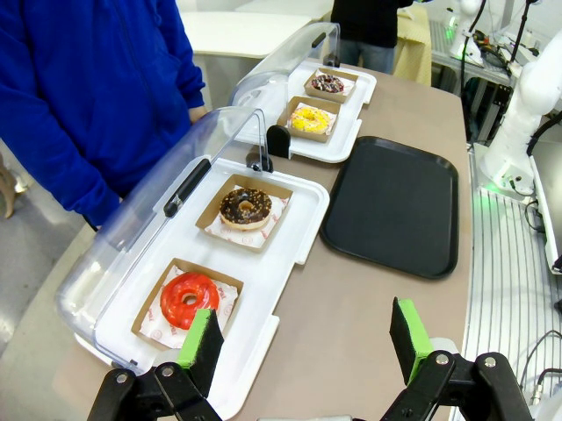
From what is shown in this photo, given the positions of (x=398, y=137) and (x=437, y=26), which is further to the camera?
(x=437, y=26)

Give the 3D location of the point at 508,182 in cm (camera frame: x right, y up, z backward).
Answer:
(70.3, 10.0, -80.2)

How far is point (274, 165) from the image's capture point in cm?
68.6

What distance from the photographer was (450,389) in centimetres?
8.5

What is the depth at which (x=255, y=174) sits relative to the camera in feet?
2.078

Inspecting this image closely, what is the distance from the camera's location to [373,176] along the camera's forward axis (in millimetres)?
661

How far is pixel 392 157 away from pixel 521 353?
53.9 centimetres

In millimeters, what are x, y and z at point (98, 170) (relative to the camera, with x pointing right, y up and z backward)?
(-355, 87, -548)

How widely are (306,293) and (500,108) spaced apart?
1.828 metres

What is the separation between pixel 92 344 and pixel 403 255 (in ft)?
1.707

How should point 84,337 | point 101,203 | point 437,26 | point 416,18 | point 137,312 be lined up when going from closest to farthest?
1. point 84,337
2. point 137,312
3. point 101,203
4. point 416,18
5. point 437,26

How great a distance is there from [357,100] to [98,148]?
26.55 inches

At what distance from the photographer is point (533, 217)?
2.403ft

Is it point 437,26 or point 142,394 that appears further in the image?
point 437,26

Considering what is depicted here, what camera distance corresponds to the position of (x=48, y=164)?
44.7 centimetres

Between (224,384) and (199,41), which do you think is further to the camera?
(199,41)

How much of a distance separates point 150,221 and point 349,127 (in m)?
0.550

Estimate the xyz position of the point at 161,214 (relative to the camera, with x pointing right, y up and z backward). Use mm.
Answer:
(-151, 1, -383)

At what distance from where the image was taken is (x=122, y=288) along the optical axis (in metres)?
0.489

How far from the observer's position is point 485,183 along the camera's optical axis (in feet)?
2.706

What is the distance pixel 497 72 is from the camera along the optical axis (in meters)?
1.179

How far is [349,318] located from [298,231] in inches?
7.07

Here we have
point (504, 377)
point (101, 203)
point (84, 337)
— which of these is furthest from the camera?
point (101, 203)
